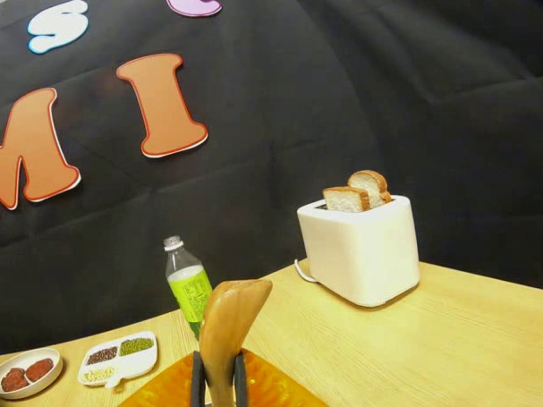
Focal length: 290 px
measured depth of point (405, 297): 38.0 centimeters
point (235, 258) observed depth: 69.2 centimeters
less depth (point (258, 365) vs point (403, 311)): Point (258, 365)
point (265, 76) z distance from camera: 71.2 centimeters
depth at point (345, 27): 70.9 centimeters
